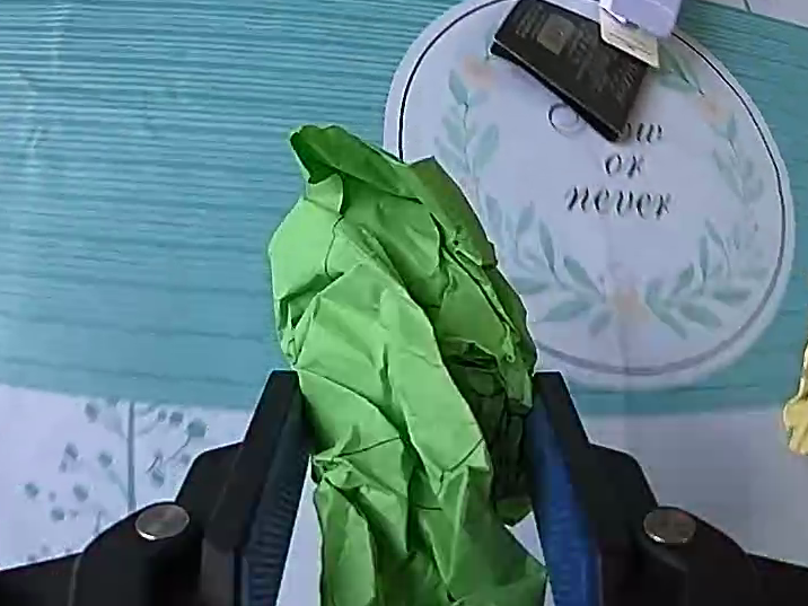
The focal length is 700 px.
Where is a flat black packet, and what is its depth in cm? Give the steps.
Pixel: (572, 66)
Edges: (509, 11), (633, 105)
Apparent span = sqrt((633 - 509)^2 + (105 - 11)^2) = 156 px
Physical span ≈ 7.2 cm
Distance = focal length * physical span / apparent span = 700 * 7.2 / 156 = 32.3 cm
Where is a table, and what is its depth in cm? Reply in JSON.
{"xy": [49, 89], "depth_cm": 26.9}
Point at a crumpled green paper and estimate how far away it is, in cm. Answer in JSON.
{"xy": [397, 358], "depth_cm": 10.3}
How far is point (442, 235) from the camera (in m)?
0.123
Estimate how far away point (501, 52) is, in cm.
29.5
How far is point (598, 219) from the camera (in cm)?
28.8
